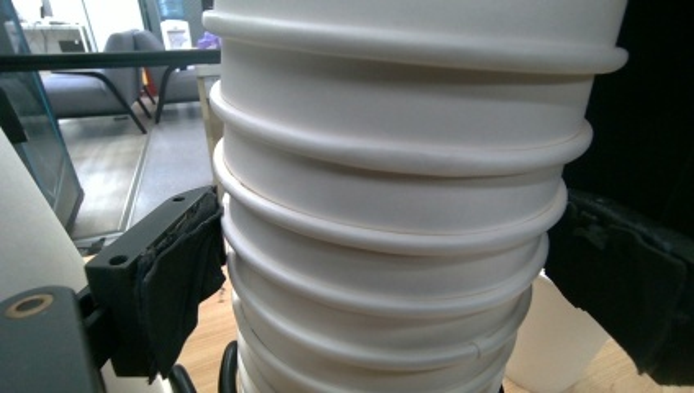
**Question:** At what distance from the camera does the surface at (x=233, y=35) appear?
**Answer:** 0.052 metres

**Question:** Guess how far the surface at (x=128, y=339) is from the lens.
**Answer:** 0.065 metres

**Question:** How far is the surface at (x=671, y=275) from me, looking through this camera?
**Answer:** 0.065 metres

